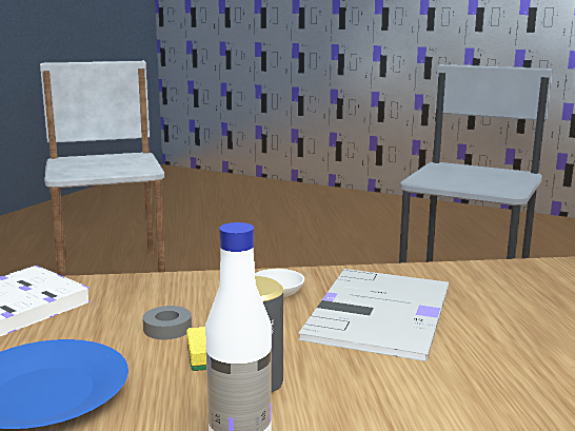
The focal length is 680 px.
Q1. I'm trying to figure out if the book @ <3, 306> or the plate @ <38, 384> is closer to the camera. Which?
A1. plate

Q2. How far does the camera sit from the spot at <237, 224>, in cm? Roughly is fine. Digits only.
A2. 60

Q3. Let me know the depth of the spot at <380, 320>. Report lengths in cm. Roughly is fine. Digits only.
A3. 93

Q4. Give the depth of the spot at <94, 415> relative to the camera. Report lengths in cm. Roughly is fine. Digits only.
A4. 72

